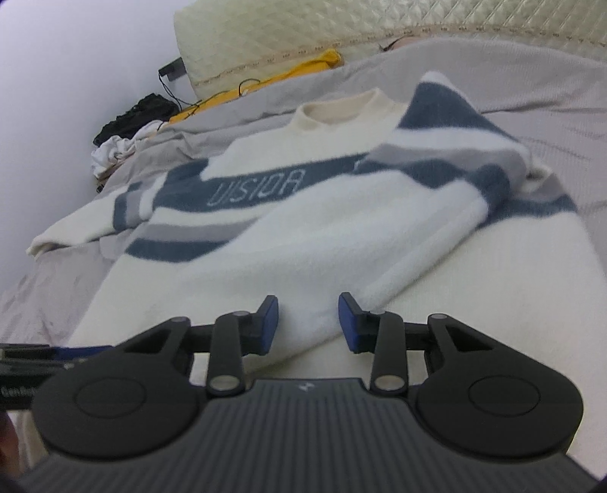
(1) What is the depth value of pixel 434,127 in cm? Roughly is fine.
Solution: About 27 cm from the camera.
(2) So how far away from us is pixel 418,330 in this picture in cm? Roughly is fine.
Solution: That's 9 cm.
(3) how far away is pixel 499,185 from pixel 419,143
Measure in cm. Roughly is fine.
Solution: ~11 cm
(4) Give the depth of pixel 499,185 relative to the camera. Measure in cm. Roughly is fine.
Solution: That's 19 cm.
